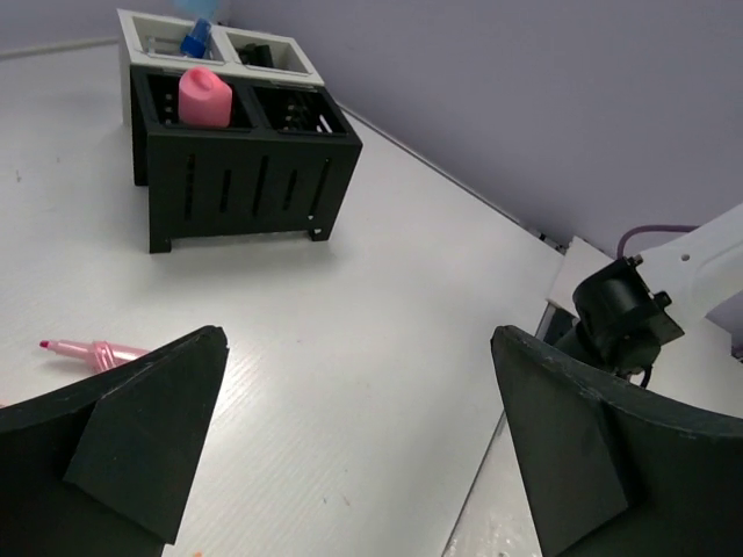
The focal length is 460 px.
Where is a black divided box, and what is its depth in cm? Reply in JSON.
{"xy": [272, 173], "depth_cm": 41.2}
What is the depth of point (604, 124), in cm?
63.0
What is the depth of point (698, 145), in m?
0.586
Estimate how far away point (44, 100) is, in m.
0.515
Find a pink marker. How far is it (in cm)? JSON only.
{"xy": [105, 356], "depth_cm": 32.8}
